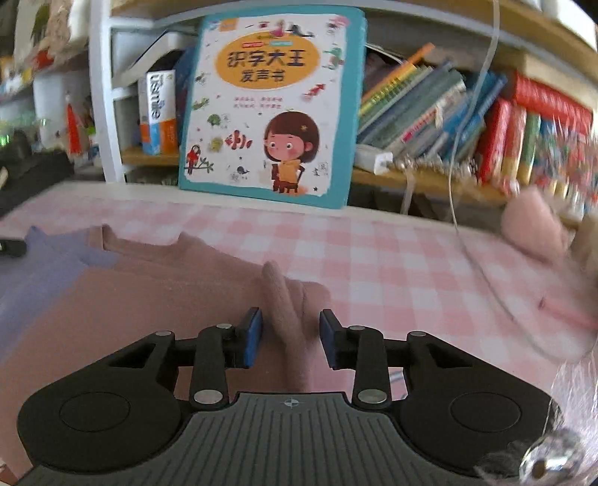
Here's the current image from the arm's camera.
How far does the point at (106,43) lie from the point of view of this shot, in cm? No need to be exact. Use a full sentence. From where the picture was taken, the point at (106,43) is about 29 centimetres away.
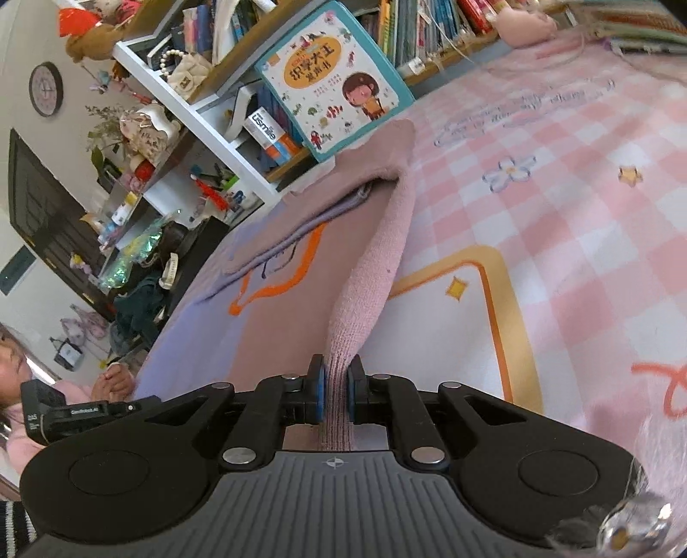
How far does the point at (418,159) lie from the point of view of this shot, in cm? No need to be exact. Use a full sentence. From where the picture was taken, the point at (418,159) is about 31 centimetres away.
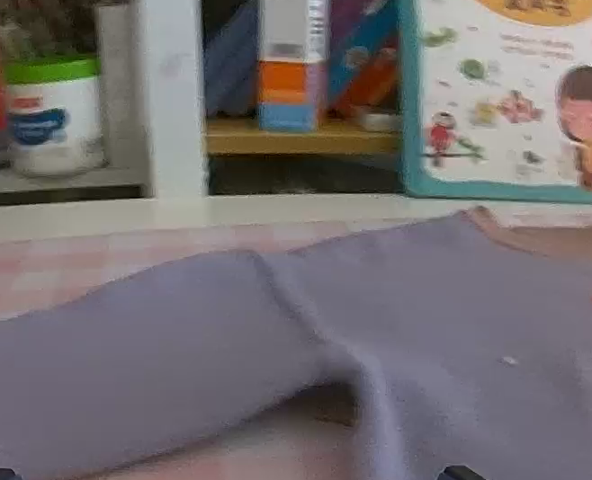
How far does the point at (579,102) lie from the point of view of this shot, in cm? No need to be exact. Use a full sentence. From where the picture was taken, the point at (579,102) is about 53 centimetres away.
